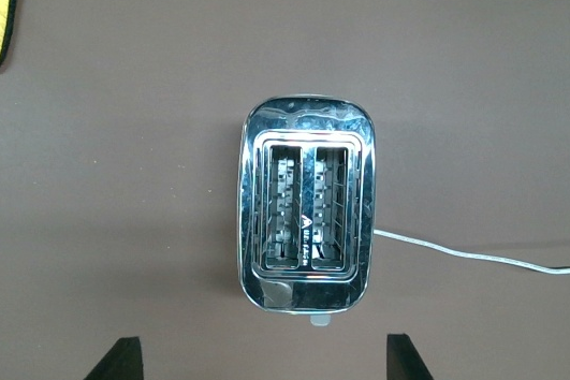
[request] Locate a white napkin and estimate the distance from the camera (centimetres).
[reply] I can't find the white napkin in this picture.
